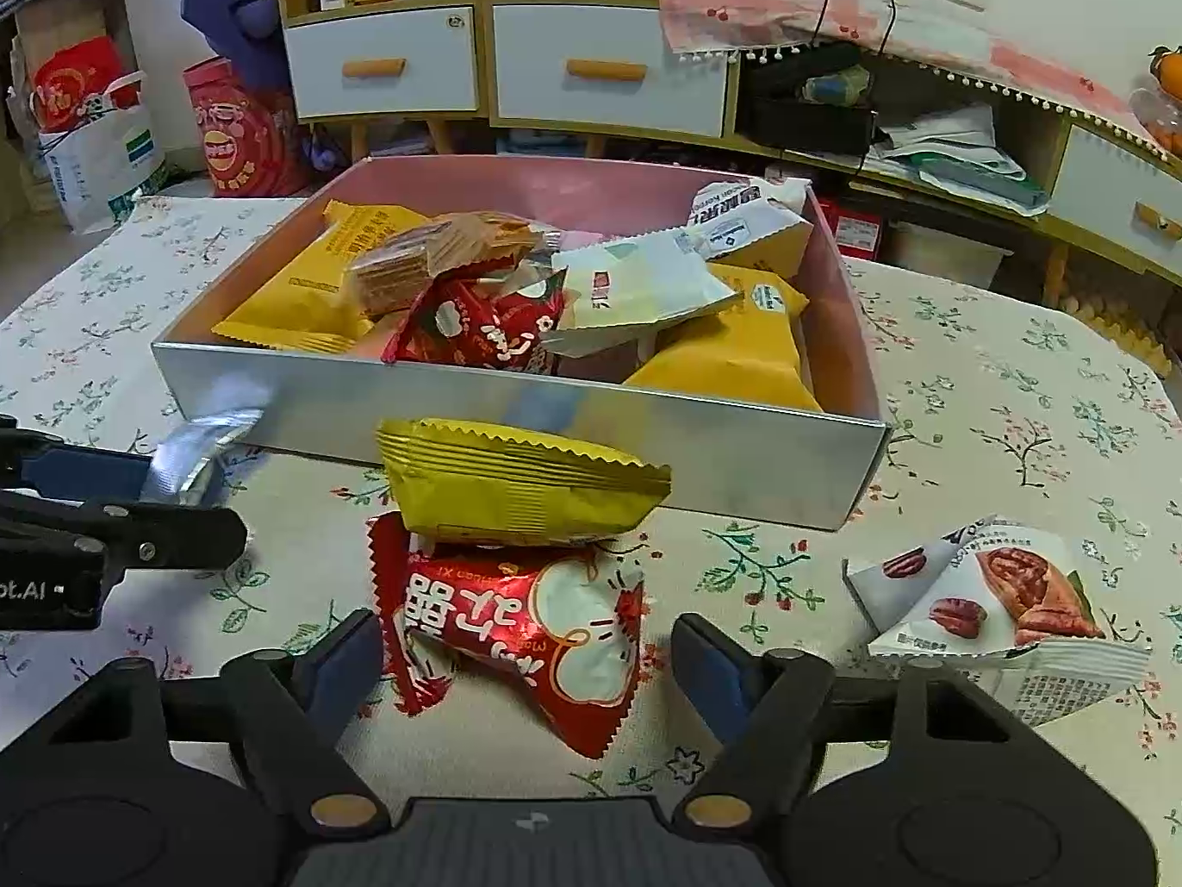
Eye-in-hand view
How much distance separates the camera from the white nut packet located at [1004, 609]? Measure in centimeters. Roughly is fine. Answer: around 12 cm
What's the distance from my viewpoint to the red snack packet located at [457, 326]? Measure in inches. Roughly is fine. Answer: around 7 in
